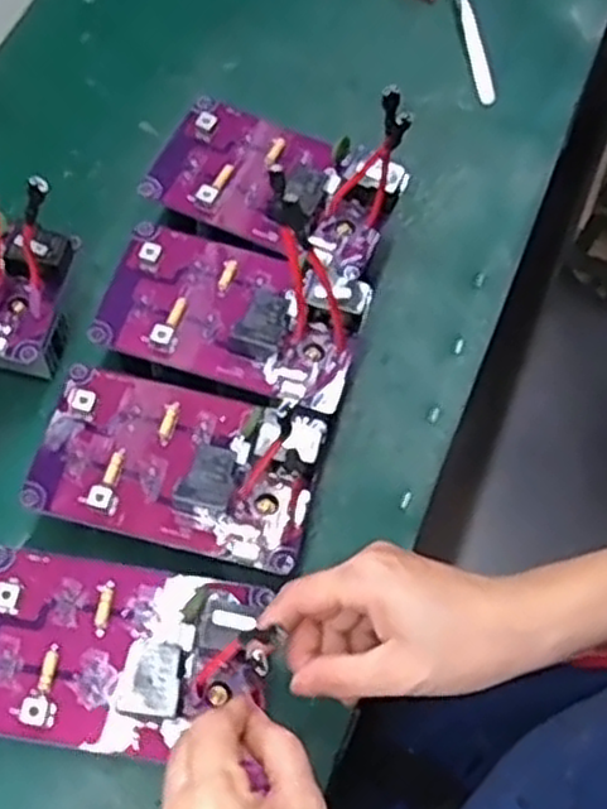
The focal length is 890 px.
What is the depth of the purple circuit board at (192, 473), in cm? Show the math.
Endpoints: (44, 432), (312, 504)
Actual span: about 13.9 cm
Span in pixels = sqrt((312 - 44)^2 + (504 - 432)^2) = 278 px
Depth = focal length * actual span / span in pixels = 890 * 13.9 / 278 = 44.5 cm
